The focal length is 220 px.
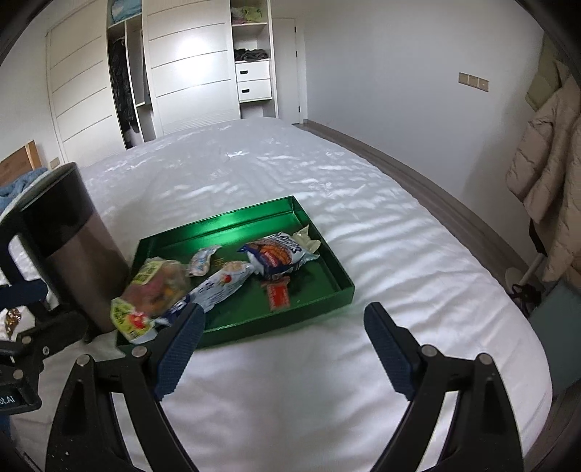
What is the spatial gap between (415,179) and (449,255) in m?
1.714

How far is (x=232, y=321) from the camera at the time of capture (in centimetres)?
25.0

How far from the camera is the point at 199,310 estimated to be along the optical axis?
0.106 m

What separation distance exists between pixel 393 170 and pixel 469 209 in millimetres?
840

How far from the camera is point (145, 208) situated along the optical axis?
46.0 cm

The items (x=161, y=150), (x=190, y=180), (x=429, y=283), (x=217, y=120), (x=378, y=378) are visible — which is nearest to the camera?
(x=378, y=378)

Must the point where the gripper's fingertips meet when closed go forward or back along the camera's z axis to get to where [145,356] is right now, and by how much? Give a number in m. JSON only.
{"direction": "back", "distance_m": 0.066}

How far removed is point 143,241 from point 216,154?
457 mm

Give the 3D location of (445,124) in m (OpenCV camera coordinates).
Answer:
(1.176, -0.874, 1.145)

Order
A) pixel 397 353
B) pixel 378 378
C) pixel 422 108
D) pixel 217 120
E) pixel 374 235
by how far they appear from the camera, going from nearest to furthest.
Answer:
pixel 397 353, pixel 378 378, pixel 374 235, pixel 422 108, pixel 217 120

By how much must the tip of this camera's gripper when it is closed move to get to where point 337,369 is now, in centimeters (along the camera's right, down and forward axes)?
(5.0, 8.3, 5.8)

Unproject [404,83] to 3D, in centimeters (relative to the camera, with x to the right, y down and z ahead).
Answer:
(101.4, -135.8, 132.5)

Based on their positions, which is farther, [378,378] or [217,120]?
[217,120]

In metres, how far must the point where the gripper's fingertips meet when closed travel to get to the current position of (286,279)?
0.146

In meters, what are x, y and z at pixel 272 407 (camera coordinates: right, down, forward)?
(-0.011, 0.148, 0.163)

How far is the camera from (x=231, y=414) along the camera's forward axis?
15.8 cm

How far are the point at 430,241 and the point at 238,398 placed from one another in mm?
362

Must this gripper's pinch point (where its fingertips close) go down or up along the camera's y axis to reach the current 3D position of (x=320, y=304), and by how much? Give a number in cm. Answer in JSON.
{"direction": "down", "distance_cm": 2.9}

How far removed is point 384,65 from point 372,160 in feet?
3.295

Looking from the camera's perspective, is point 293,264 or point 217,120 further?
point 217,120

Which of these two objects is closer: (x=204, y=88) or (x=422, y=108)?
(x=422, y=108)

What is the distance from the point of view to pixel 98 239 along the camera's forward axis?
228 mm

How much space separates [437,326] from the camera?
20.0 cm

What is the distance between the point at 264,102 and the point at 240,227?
2090 millimetres

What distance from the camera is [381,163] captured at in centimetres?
195.8

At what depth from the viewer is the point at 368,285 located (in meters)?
0.264

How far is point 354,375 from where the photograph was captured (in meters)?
0.179
